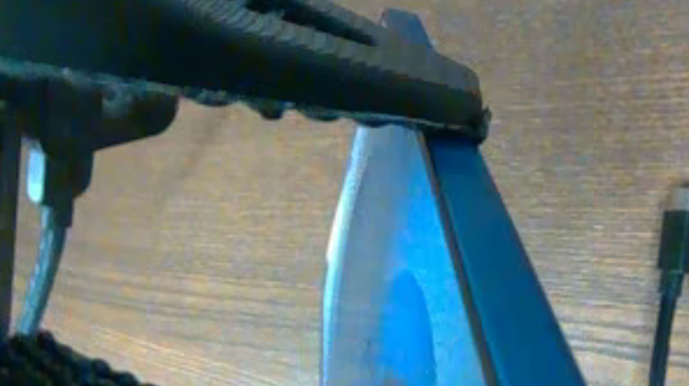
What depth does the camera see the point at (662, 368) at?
The depth is 8.5 inches.
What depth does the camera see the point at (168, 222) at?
The depth is 16.2 inches.
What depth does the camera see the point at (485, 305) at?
The depth is 3.1 inches.
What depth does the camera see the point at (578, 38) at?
The depth is 9.7 inches.
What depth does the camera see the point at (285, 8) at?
The depth is 4.2 inches.
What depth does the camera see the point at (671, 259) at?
The depth is 8.4 inches.
